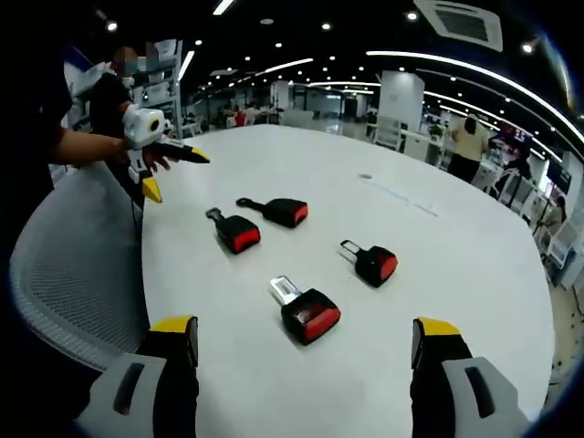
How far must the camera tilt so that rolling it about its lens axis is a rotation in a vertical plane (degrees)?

34

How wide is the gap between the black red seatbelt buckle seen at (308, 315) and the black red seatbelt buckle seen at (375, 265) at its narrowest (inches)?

2.9

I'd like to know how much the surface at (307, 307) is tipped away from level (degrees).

4

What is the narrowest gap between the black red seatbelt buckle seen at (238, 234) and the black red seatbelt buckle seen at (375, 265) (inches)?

4.8

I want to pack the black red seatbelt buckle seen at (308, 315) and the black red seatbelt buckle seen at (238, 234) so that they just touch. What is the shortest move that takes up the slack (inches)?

2.7

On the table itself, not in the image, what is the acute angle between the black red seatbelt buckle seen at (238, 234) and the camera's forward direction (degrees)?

49

